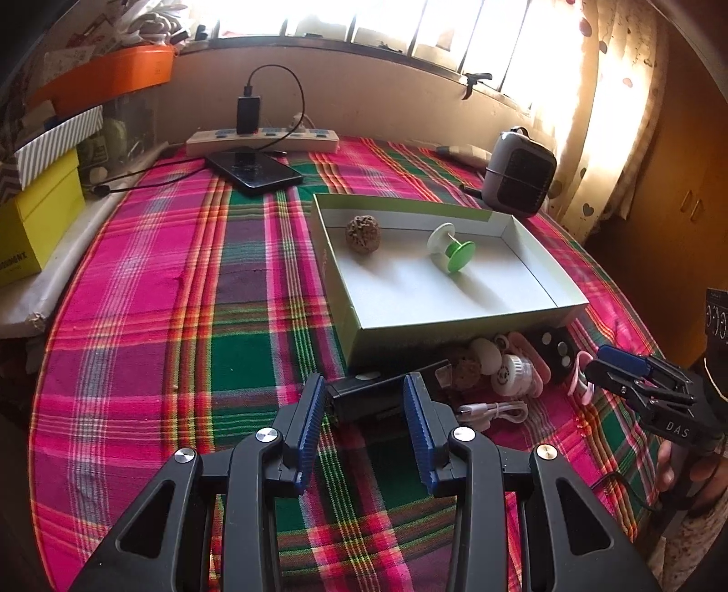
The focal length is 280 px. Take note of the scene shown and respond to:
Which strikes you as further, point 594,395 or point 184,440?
point 594,395

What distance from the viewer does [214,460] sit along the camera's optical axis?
68mm

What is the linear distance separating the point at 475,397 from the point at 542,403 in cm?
6.2

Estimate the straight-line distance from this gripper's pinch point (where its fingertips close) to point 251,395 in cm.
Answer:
6.0

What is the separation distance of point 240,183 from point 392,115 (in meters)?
0.45

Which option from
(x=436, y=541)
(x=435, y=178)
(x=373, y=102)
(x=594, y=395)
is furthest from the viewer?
(x=373, y=102)

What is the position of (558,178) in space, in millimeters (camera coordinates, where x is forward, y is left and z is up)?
(468, -439, 296)

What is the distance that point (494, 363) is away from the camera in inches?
6.24

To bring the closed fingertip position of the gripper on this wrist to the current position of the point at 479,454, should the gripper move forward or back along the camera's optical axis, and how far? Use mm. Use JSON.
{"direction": "back", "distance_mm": 63}

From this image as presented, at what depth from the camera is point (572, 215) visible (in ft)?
2.54

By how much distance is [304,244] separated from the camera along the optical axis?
8.92 inches

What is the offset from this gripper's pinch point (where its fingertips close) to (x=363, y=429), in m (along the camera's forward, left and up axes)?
(0.007, 0.000, -0.027)

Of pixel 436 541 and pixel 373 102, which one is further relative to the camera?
pixel 373 102

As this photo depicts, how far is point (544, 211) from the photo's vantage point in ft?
1.65

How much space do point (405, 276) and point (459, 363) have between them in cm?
9.5

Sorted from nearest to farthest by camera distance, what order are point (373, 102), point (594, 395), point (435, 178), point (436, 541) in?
point (436, 541) < point (594, 395) < point (435, 178) < point (373, 102)

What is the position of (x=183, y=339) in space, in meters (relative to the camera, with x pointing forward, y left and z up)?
(0.145, 0.110, -0.018)

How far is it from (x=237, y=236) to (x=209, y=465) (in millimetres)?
199

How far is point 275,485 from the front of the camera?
64mm

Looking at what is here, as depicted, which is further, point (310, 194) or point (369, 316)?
point (310, 194)

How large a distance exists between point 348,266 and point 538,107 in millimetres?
677

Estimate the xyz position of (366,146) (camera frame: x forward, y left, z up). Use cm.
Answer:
(48.3, -0.5, 31.9)

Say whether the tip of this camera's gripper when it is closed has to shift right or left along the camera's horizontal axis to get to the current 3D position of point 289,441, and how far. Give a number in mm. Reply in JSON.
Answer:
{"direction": "left", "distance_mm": 22}

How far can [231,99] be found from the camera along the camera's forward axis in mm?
395

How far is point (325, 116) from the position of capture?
494 mm

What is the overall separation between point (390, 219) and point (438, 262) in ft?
0.20

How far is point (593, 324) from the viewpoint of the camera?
0.25 m
